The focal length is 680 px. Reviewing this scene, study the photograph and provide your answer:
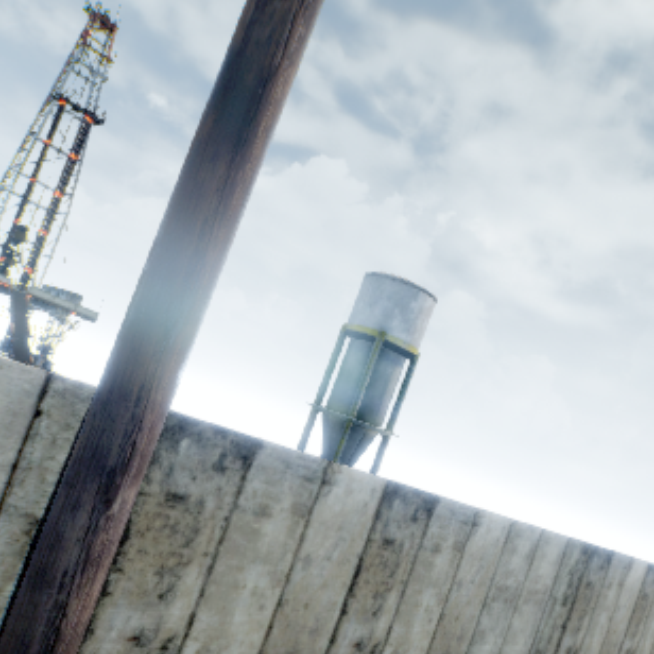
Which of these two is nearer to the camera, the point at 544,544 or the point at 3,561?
the point at 3,561

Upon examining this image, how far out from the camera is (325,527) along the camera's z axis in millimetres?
8658

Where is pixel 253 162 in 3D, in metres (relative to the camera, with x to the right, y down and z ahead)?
(-0.21, -0.47, 2.11)

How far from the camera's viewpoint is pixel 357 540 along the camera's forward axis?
29.8 feet

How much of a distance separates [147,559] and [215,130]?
5999 millimetres

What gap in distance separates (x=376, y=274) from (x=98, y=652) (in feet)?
98.8

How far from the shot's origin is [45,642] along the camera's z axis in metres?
1.85

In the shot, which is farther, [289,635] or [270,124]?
[289,635]

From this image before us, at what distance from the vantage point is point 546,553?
12.7 metres

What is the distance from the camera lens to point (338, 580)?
8.95 m

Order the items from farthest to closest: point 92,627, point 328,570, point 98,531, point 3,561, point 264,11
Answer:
point 328,570 → point 92,627 → point 3,561 → point 264,11 → point 98,531

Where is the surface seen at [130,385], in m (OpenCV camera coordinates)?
(-0.55, 0.18, 1.95)

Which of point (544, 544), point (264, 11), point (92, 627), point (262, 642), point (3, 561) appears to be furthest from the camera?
point (544, 544)

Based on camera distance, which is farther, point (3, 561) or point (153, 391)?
point (3, 561)

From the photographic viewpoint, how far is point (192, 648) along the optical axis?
7509mm

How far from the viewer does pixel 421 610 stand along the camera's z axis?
10297 millimetres

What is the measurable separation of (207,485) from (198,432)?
2.08ft

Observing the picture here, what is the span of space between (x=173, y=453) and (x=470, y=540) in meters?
5.99

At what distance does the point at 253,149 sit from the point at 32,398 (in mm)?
4789

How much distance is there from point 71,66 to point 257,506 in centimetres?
7448

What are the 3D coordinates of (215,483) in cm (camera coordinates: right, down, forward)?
(-123, 176, 745)

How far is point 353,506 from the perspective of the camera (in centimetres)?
895

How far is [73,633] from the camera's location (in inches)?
74.6
